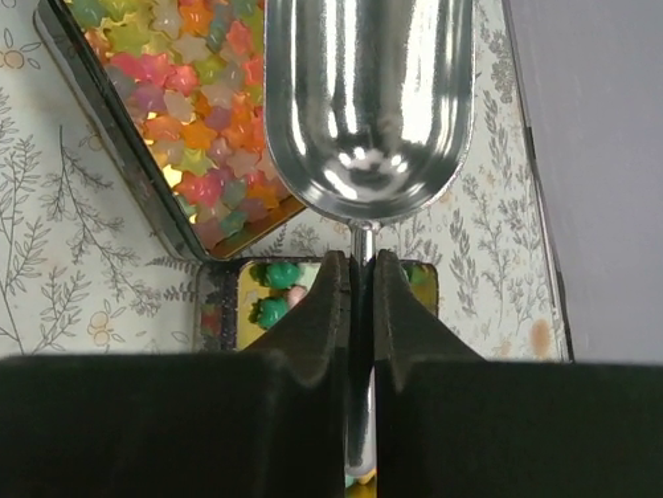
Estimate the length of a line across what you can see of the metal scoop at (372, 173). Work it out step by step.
True size ≈ 4.7 cm
Edge pixels: (280, 172), (456, 174)
Apparent size = sqrt((456 - 280)^2 + (174 - 172)^2) = 176 px
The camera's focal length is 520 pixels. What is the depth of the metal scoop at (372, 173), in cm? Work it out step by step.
Distance = focal length * true size / apparent size = 520 * 4.7 / 176 = 13.9 cm
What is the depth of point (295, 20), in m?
0.140
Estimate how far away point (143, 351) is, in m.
0.310
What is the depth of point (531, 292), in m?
0.574
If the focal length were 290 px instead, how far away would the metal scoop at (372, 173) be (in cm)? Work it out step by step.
Distance = focal length * true size / apparent size = 290 * 4.7 / 176 = 7.7 cm
